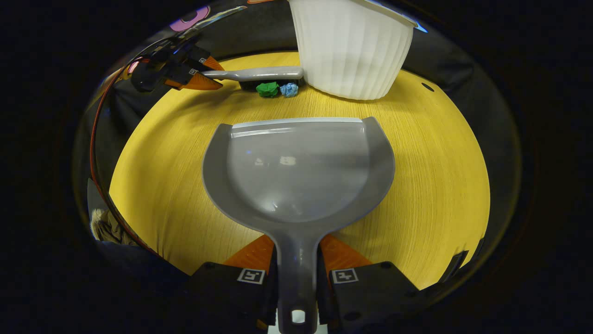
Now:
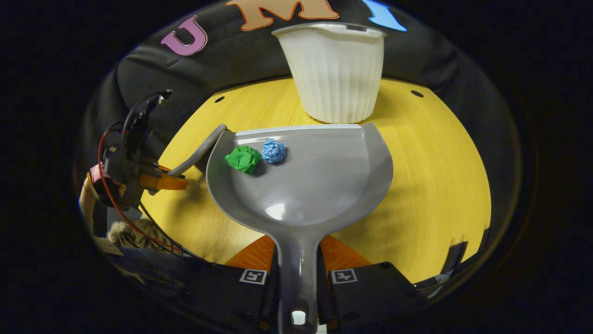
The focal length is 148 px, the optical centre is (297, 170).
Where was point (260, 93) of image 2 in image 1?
[253, 63]
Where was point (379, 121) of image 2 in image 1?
[393, 104]
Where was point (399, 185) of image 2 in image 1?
[417, 180]
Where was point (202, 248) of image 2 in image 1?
[176, 250]
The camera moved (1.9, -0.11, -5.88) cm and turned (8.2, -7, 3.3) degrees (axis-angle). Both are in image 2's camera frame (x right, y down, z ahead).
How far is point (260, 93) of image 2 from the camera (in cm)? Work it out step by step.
Match in image 1: (253, 63)
Lens distortion: too large to triangulate
Depth by eye ≈ 43.6 cm
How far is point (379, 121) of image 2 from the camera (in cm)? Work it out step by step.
Match in image 1: (393, 104)
Lens distortion: too large to triangulate
Depth by eye ≈ 25.2 cm
